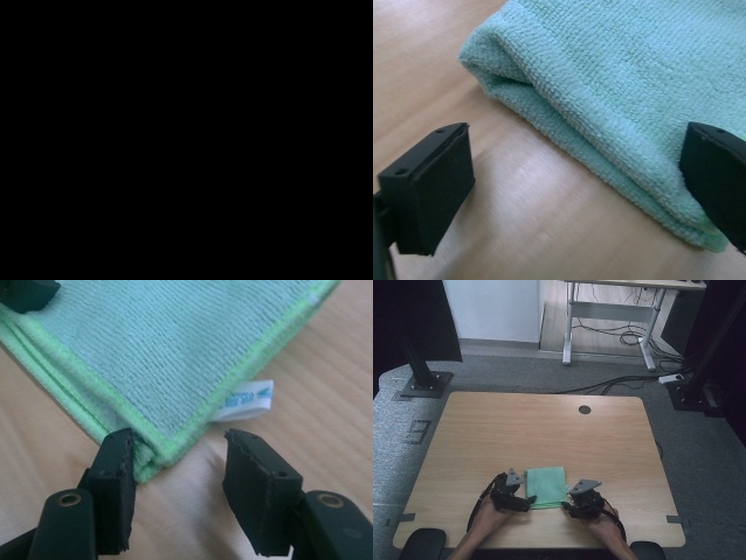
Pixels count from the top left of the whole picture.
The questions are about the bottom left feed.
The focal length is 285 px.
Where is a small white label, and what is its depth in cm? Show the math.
Position in the image: (248, 400)
Opposite edges: (240, 386), (243, 419)
Apparent span = √((243 - 240)² + (419 - 386)²) = 33 px
Physical span ≈ 1.3 cm
Depth = focal length · physical span / apparent span = 285 · 1.3 / 33 = 11.2 cm
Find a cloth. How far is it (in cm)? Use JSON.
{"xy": [167, 352], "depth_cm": 12.0}
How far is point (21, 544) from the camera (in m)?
0.061
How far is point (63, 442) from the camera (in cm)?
11.7
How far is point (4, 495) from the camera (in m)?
0.108
